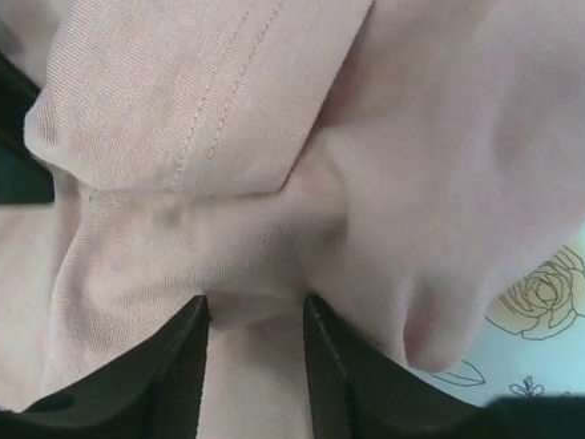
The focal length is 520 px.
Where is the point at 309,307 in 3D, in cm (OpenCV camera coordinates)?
(0.4, 2.3, 13.3)

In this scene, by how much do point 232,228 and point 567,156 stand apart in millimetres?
78

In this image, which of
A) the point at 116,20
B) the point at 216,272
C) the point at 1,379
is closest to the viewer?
the point at 116,20

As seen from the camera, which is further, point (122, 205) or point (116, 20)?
point (122, 205)

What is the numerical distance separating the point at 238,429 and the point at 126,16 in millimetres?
120

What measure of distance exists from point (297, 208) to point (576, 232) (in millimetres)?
65

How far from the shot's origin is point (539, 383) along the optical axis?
133 millimetres

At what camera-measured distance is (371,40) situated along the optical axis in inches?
4.91

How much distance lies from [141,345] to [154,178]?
0.040 m

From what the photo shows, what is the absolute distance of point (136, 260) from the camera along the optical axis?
0.142 metres

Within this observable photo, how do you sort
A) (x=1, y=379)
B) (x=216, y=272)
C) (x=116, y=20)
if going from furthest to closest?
(x=1, y=379) → (x=216, y=272) → (x=116, y=20)

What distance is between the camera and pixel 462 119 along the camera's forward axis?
118mm

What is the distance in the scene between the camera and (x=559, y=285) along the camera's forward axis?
0.129m

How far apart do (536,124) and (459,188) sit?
0.021m

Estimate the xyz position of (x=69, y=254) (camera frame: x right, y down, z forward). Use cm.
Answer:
(-6.6, 1.0, 15.0)

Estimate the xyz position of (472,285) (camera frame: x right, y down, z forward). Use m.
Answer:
(0.041, 0.015, 0.122)

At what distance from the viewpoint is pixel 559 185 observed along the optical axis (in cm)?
11.7

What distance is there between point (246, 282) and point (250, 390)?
40 mm

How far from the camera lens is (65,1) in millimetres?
161

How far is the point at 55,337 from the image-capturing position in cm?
15.0

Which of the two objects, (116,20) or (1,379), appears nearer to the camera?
(116,20)

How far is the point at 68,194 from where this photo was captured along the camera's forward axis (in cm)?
17.1

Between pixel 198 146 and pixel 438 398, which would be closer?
pixel 438 398
